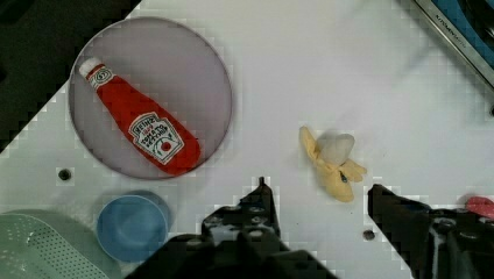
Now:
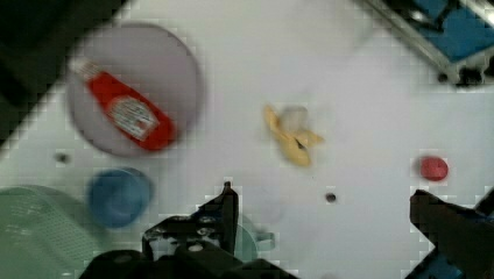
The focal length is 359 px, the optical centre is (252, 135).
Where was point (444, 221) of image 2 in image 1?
on the gripper
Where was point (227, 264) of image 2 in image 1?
on the gripper
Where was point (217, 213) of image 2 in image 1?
on the gripper
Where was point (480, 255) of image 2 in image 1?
on the gripper
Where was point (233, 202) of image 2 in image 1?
on the gripper
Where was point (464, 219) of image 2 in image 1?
on the gripper
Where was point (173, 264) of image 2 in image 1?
on the gripper
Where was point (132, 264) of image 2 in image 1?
on the gripper
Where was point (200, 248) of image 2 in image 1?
on the gripper
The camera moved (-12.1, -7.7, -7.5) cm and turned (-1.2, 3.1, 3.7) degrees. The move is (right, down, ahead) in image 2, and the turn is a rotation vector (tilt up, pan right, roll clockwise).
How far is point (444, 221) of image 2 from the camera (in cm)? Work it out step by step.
Match in image 1: it moves with the camera, so can't triangulate
Depth by eye: about 14.2 cm
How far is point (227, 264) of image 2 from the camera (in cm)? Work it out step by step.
Match in image 1: it moves with the camera, so can't triangulate
Depth by eye: about 9.4 cm
